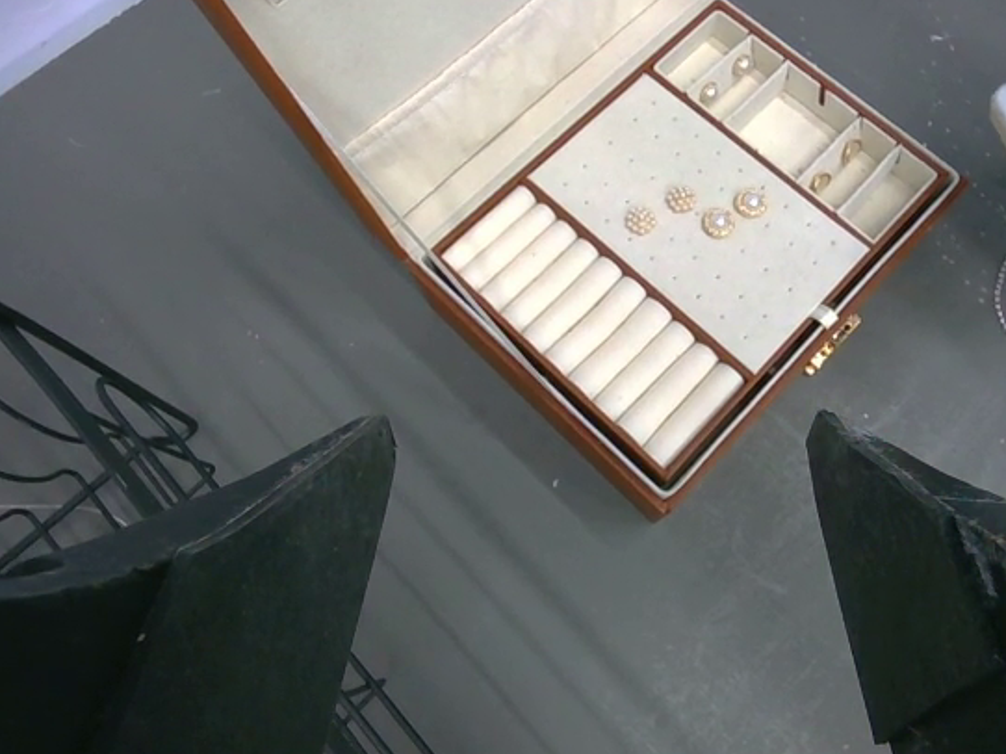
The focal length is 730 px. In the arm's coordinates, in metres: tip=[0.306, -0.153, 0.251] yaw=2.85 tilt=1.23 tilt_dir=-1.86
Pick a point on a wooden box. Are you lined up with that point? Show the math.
Wooden box: at (654, 214)
Spot straight below the gripper: (611, 540)
Error right in the image ≈ 0.023 m
Error up in the image ≈ 0.150 m
Image right, in the arm's axes = (cos(yaw), sin(yaw)) = (cos(2.85), sin(2.85)) = (-0.958, 0.287)
Image up, in the arm's axes = (-sin(yaw), cos(yaw)) = (-0.287, -0.958)
Move = error right · image right + error up · image up = 0.023 · (-0.958, 0.287) + 0.150 · (-0.287, -0.958) = (-0.065, -0.137) m
Goal = tip + move = (0.306, -0.153) + (-0.065, -0.137) = (0.241, -0.290) m
Distance to move = √((-0.065)² + (-0.137)²) = 0.152 m
Lined up (within 0.02 m)? 0.152 ≥ 0.02, so no
